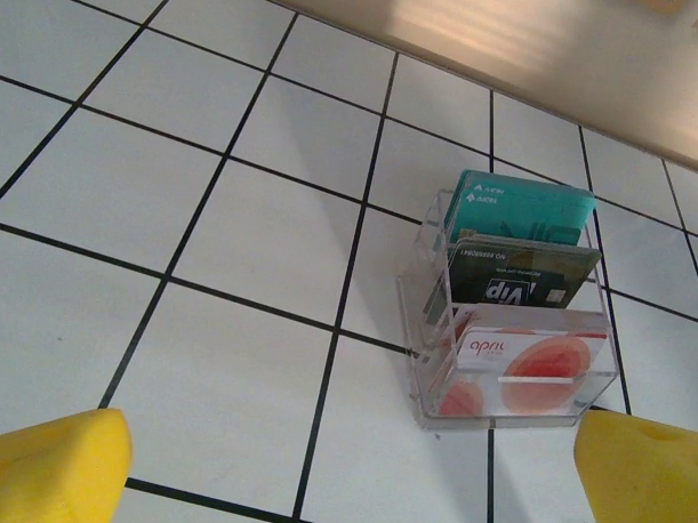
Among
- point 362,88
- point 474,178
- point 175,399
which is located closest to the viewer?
point 175,399

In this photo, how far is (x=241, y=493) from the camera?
7.98 inches

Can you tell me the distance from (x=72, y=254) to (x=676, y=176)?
1.772 feet

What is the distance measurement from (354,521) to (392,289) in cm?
13.2

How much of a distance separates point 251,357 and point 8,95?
0.747ft

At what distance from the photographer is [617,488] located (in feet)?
0.267

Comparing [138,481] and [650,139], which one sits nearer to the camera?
[138,481]

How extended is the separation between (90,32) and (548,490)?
1.406 feet

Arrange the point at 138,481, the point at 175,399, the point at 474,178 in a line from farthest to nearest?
the point at 474,178 > the point at 175,399 > the point at 138,481

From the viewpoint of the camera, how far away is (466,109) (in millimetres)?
416

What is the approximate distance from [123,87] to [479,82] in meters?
0.325

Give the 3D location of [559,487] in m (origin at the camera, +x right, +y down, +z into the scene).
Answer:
(0.118, 0.126, 0.249)

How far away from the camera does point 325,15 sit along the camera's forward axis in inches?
17.85

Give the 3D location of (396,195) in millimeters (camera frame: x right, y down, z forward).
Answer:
(35, -48, 332)

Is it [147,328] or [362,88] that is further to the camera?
[362,88]

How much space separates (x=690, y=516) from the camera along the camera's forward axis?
6.5 cm

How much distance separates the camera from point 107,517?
0.284 ft

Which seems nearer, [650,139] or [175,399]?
[175,399]

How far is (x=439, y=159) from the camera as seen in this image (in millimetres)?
367

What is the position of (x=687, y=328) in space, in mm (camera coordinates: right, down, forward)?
(262, 52, 348)

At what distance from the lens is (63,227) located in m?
0.245

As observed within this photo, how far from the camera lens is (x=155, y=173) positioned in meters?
0.281

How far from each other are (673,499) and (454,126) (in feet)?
1.197
